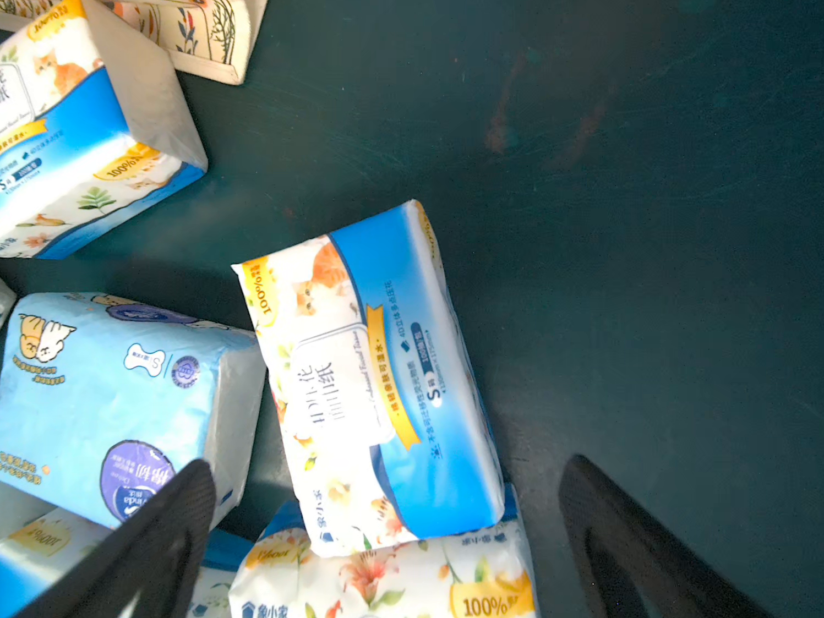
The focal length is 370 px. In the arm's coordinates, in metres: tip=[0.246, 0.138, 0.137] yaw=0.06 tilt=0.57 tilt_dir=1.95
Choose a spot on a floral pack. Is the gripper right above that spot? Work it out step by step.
Floral pack: at (376, 373)
Going straight down, the gripper lands at: (408, 418)
Gap right in the picture ≈ -0.013 m
Gap up in the picture ≈ 0.017 m
Picture right, in the arm's axes = (cos(yaw), sin(yaw)) = (cos(0.06), sin(0.06)) = (0.998, 0.060)
Picture up, in the arm's axes = (-sin(yaw), cos(yaw)) = (-0.060, 0.998)
Move = gap right × picture right + gap up × picture up = -0.013 × (0.998, 0.060) + 0.017 × (-0.060, 0.998) = (-0.014, 0.016) m
Target = tip + move = (0.246, 0.138) + (-0.014, 0.016) = (0.232, 0.154) m
Distance to move = √((-0.014)² + 0.016²) = 0.021 m
Lined up (within 0.02 m)? 0.021 ≥ 0.02, so no
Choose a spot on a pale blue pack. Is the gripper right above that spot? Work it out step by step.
Pale blue pack: at (102, 397)
Going straight down, the gripper lands at: (408, 418)
Gap right in the picture ≈ -0.161 m
Gap up in the picture ≈ -0.002 m
Picture right, in the arm's axes = (cos(yaw), sin(yaw)) = (cos(0.06), sin(0.06)) = (0.998, 0.060)
Picture up, in the arm's axes = (-sin(yaw), cos(yaw)) = (-0.060, 0.998)
Move = gap right × picture right + gap up × picture up = -0.161 × (0.998, 0.060) + (-0.002) × (-0.060, 0.998) = (-0.161, -0.012) m
Target = tip + move = (0.246, 0.138) + (-0.161, -0.012) = (0.085, 0.126) m
Distance to move = √((-0.161)² + (-0.012)²) = 0.161 m
Lined up (within 0.02 m)? 0.161 ≥ 0.02, so no
